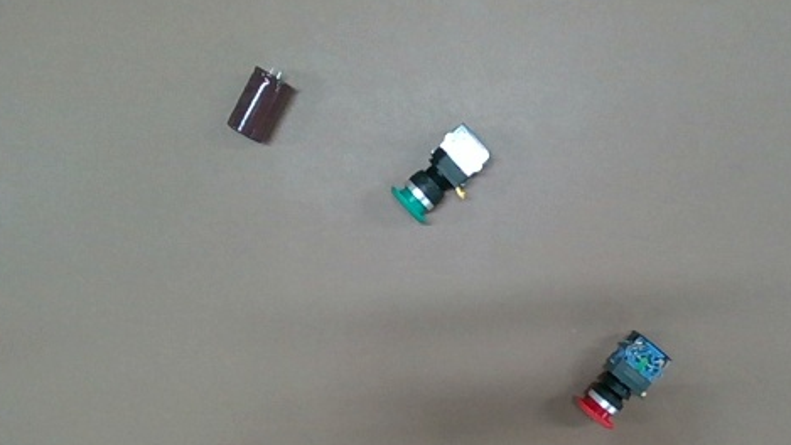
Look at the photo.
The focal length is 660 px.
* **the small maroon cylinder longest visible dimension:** 51 mm
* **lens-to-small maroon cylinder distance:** 498 mm
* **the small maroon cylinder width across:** 33 mm
